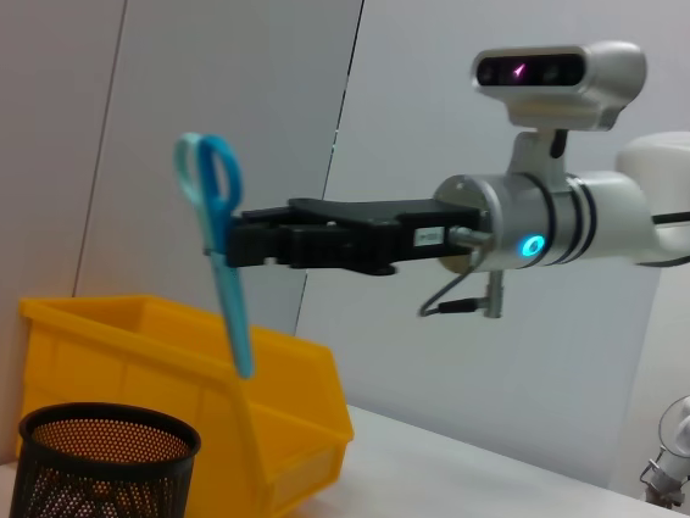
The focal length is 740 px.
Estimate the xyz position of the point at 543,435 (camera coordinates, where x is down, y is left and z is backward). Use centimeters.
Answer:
(20.1, -22.5, -84.7)

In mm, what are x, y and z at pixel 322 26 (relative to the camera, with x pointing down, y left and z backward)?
(-262, 25, -844)

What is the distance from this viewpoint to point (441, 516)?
0.61 metres

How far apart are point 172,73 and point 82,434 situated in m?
0.34

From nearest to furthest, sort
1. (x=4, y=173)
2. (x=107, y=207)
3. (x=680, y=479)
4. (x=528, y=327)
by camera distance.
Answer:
(x=4, y=173), (x=107, y=207), (x=528, y=327), (x=680, y=479)

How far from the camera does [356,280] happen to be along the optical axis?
0.93 metres

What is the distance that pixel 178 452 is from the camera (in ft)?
1.24

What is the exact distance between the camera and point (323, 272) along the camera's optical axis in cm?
94.1

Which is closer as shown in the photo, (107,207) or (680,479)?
(107,207)

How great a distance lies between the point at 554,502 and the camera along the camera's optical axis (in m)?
0.71

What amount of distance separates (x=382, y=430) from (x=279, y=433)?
26.6cm

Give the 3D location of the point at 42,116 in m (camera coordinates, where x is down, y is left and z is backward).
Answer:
(-0.098, 0.207, -0.513)

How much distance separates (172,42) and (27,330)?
25.9 cm

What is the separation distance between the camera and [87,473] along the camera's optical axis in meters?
0.31

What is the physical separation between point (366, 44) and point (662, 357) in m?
1.90

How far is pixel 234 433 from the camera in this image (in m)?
0.46

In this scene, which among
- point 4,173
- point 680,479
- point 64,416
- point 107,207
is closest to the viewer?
point 64,416

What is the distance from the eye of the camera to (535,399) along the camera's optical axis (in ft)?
2.79

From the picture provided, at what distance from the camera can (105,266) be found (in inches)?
23.63

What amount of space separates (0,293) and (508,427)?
22.67 inches

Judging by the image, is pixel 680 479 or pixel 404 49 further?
pixel 680 479

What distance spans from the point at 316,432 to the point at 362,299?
36.3cm
